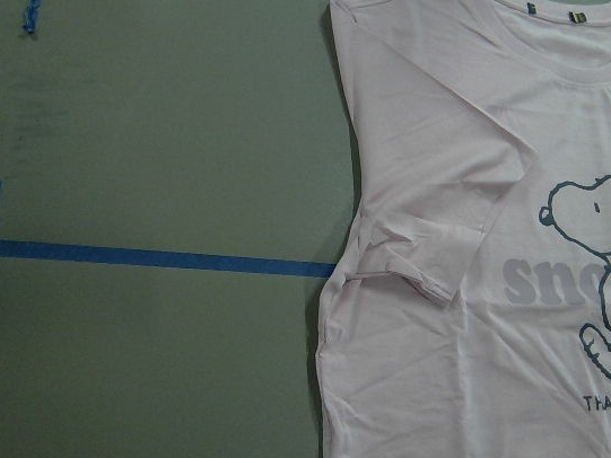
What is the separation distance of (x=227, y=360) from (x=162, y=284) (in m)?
0.062

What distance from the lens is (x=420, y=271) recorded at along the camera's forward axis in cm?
36.6

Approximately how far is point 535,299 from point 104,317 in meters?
0.300

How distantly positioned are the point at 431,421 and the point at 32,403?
23.9 cm

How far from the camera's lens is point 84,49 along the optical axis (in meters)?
0.363

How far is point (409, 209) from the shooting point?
0.382 m

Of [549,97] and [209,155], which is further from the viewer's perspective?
[549,97]

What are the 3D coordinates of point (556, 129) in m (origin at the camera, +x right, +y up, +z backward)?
(0.215, 0.086, -0.446)

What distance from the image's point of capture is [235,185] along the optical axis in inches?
14.13

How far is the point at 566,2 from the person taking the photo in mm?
499

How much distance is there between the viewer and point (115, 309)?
1.036 ft

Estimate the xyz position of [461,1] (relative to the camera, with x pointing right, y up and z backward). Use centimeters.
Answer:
(13.9, 20.2, -46.4)

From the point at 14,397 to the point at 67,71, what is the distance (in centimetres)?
20.9

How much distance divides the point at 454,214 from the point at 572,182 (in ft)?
0.393

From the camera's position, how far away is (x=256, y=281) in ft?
1.122

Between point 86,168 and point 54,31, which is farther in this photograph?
point 54,31

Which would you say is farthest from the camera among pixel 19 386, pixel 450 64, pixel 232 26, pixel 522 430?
pixel 450 64

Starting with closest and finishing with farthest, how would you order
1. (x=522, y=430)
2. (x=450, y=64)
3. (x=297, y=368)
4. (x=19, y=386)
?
(x=19, y=386), (x=297, y=368), (x=522, y=430), (x=450, y=64)

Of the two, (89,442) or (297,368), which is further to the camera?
(297,368)

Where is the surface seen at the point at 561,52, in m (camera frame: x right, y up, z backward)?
(0.235, 0.162, -0.477)

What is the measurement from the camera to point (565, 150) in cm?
44.1

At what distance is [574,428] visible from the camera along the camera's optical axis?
36.4 centimetres

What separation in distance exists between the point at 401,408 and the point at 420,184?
16.1 cm
